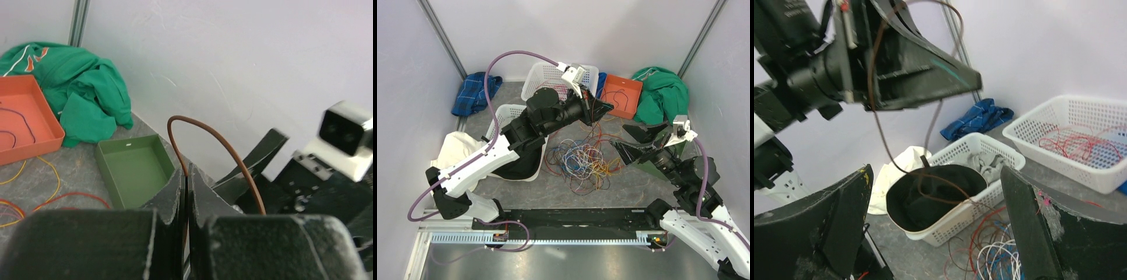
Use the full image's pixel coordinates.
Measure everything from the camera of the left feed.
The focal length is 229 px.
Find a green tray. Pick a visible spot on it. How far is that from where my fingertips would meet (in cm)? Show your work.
Where the fingertips would meet: pixel (187, 169), depth ≈ 14.9 cm
Green tray: pixel (135, 169), depth ≈ 65.2 cm
Forward = object depth − fingertip depth = 65.2 − 14.9 = 50.3 cm
Right of the fingertips ≈ -15.3 cm
Down from the fingertips ≈ 6.3 cm
Distance = √(forward² + right² + down²) = √(50.3² + (-15.3)² + 6.3²) = 53.0 cm
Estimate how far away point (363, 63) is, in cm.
48.9
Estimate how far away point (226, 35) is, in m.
0.580
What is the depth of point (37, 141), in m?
0.554
